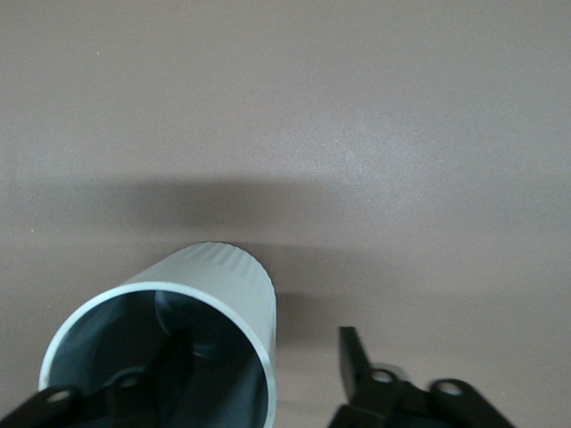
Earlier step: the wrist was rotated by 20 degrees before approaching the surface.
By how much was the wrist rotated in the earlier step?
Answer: 20 degrees
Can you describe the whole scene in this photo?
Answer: A pale, hollow, cup-like object lies on its side on a plain greyish-beige surface, with its open end facing the camera. Two black gripper fingers reach in from the bottom edge, one of them in front of the object's opening. Soft shadows fall across the otherwise empty surface.
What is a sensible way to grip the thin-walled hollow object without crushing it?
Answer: Pinch its rim gently
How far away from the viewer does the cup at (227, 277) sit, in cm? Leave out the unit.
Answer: 16.2
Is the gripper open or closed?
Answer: The gripper is open, with a wide gap between its two fingers.
